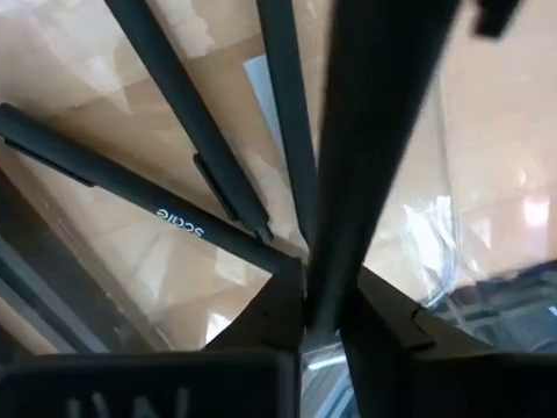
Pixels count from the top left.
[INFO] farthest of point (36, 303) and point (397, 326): point (36, 303)
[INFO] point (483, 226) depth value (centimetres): 16.6
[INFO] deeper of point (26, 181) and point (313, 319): point (26, 181)
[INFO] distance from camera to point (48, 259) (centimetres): 15.0
